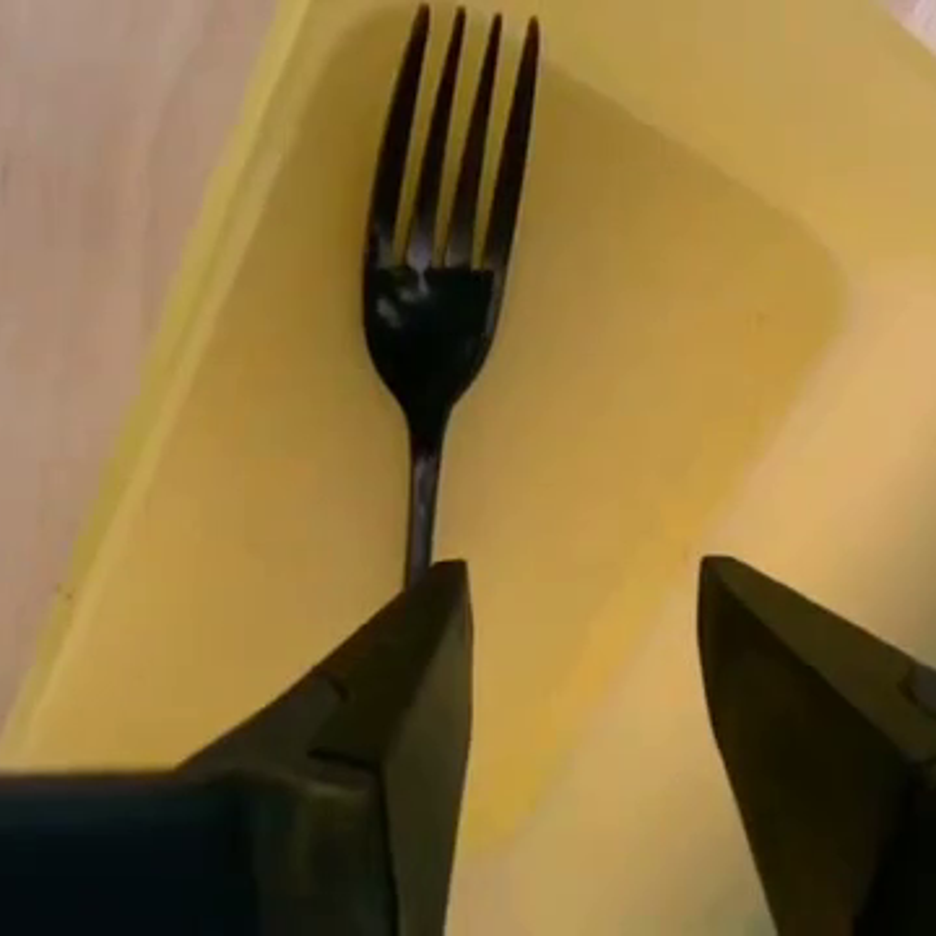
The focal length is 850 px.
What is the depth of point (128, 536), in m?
0.14
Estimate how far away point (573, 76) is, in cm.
13.2
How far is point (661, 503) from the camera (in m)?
0.17
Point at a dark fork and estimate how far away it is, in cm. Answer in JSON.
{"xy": [432, 287], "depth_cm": 13.5}
